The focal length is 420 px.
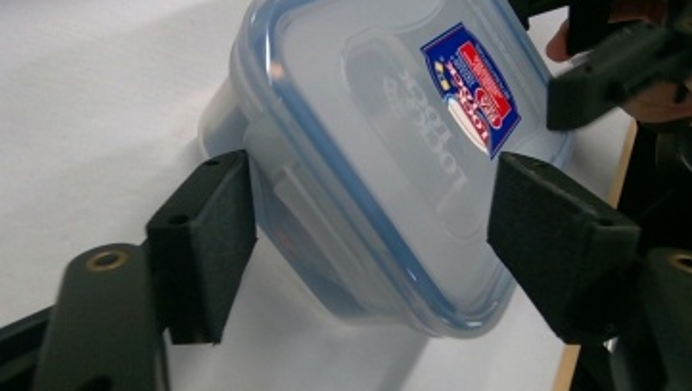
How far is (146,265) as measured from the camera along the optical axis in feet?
0.200

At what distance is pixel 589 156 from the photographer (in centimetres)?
28.9

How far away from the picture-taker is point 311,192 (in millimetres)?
88

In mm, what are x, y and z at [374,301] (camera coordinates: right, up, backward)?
(7, -26, -103)

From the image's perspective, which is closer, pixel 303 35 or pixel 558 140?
pixel 303 35

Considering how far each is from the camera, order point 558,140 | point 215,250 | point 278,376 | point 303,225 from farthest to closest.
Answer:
point 558,140
point 278,376
point 303,225
point 215,250

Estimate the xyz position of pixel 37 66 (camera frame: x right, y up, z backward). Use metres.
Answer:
(-0.082, 0.034, -0.109)

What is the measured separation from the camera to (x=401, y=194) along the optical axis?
0.100 metres

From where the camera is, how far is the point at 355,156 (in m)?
0.095

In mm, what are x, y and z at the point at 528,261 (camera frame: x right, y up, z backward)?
(37, -14, -85)

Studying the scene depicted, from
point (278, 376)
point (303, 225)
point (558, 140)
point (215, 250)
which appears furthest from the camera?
point (558, 140)

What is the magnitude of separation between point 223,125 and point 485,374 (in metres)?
0.132

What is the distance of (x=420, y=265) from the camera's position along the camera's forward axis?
9.7 centimetres

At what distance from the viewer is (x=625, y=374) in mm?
66

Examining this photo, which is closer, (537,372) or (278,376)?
(278,376)

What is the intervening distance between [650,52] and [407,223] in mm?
115

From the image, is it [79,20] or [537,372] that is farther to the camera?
[537,372]

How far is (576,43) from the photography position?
208 millimetres

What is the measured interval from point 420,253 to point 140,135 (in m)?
0.084

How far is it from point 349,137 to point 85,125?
0.237 ft

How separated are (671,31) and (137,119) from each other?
0.177m

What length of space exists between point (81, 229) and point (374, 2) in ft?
0.315

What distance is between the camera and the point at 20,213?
0.096 m
